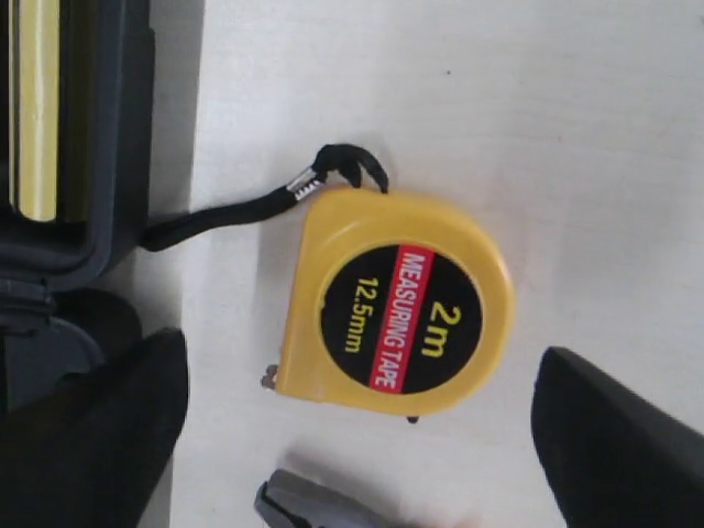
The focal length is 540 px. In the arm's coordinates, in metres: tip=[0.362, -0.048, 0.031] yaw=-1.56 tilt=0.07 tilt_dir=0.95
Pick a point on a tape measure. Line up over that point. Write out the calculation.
Tape measure: at (400, 304)
Where the gripper would land: (360, 350)
Error right in the picture ≈ 0.010 m
Error up in the picture ≈ 0.013 m
Picture right, in the arm's axes = (cos(yaw), sin(yaw)) = (cos(-1.56), sin(-1.56)) = (0.011, -1.000)
Picture up, in the arm's axes = (-sin(yaw), cos(yaw)) = (1.000, 0.011)
Move = error right × picture right + error up × picture up = 0.010 × (0.011, -1.000) + 0.013 × (1.000, 0.011) = (0.013, -0.010) m
Target = tip + move = (0.362, -0.048) + (0.013, -0.010) = (0.375, -0.058) m
Distance to move = √(0.013² + (-0.010)²) = 0.016 m
Lined up before moving (within 0.02 m)? 0.016 < 0.02, so yes
